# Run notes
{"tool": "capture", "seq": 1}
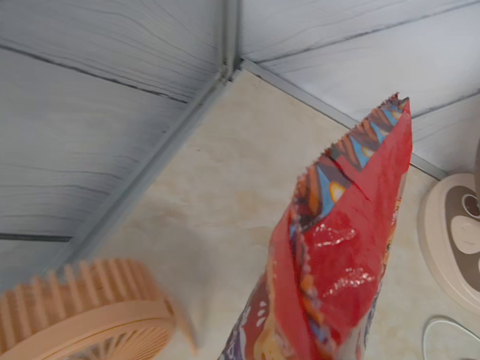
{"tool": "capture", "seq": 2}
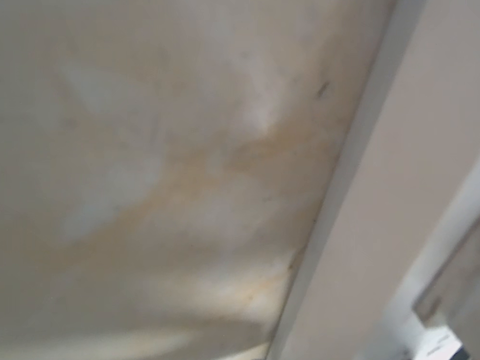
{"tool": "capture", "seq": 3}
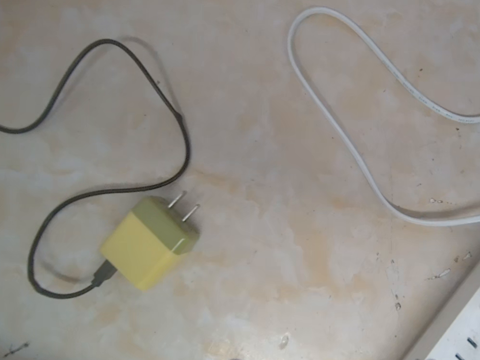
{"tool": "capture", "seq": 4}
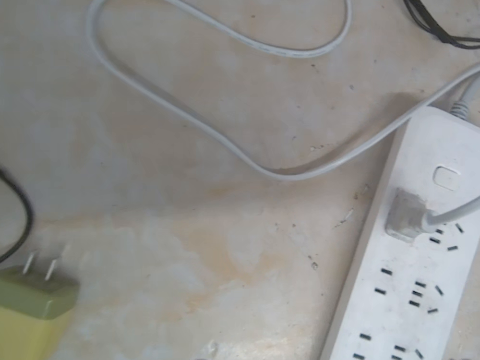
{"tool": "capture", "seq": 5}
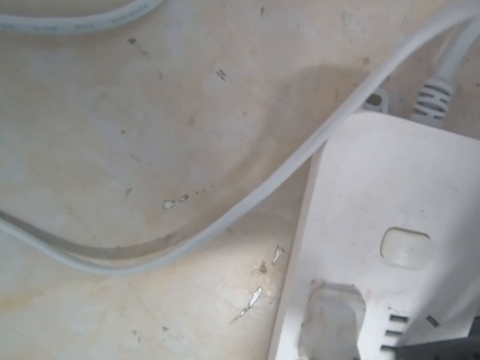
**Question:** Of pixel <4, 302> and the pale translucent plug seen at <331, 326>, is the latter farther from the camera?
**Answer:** no

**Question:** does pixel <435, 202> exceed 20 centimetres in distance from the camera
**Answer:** no

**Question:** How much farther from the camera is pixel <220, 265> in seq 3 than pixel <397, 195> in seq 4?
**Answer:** 5.1 centimetres

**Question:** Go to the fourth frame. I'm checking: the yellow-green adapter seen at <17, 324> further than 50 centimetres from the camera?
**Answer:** no

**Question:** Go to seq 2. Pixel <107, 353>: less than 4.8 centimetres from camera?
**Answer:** no

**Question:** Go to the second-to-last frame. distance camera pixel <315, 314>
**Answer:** 22.0 centimetres

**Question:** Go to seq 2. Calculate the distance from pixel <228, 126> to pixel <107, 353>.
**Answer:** 5.1 centimetres

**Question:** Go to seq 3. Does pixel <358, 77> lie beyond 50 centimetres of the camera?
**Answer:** no

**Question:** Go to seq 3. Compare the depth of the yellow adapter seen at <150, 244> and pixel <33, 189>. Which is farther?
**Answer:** pixel <33, 189>

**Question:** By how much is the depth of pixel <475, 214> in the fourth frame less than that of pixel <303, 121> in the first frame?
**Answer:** 32.4 centimetres

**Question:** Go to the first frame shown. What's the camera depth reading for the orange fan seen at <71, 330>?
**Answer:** 24.8 centimetres

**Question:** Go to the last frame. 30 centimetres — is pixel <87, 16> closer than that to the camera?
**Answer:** yes

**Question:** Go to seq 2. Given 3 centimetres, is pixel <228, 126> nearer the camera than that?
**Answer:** no

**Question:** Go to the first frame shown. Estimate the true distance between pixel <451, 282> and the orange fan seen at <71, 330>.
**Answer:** 42.4 centimetres

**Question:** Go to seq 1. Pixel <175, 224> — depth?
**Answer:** 42.6 centimetres

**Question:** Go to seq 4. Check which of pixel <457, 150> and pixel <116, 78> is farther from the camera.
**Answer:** pixel <116, 78>

